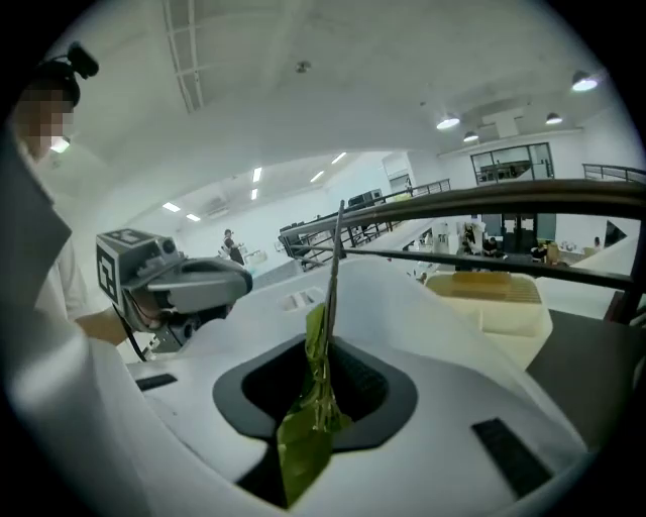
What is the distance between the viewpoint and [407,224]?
12.154 ft

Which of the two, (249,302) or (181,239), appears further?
(181,239)

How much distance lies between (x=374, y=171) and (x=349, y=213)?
5162 mm

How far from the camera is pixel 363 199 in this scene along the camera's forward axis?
12.586 feet

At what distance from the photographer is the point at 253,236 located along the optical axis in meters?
5.502

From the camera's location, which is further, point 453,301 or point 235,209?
point 235,209

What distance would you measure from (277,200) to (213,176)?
386.4 centimetres

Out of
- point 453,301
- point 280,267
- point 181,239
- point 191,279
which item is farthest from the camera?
point 181,239

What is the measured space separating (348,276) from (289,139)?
2.823m

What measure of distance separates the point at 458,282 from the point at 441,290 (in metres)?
0.037

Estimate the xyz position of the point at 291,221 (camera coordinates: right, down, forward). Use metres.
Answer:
(-1.226, -1.408, 5.885)

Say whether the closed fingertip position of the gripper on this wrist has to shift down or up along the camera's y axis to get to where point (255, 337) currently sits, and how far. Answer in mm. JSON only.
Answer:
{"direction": "down", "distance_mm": 68}

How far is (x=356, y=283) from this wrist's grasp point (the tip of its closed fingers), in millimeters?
121

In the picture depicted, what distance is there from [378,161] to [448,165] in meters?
3.049

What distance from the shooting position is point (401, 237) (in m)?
3.029

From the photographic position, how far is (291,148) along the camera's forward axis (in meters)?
2.253

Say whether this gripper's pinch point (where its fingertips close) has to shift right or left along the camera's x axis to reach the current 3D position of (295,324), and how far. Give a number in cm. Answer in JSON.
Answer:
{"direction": "left", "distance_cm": 3.6}

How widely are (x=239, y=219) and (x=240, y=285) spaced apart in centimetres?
612.5

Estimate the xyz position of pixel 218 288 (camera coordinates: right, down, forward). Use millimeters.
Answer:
(-91, 27, 117)

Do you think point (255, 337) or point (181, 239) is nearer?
point (255, 337)

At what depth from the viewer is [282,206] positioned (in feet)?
18.658

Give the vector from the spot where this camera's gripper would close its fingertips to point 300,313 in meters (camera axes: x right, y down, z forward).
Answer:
(-0.028, 0.037, 0.127)

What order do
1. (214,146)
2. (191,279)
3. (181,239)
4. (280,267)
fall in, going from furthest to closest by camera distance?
(181,239)
(214,146)
(280,267)
(191,279)

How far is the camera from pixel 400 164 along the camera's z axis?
13.909ft

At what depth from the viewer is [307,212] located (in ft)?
19.817

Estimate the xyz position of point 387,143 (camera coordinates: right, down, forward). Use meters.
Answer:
(1.627, -2.841, 3.138)

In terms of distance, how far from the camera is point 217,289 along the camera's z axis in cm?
11.7
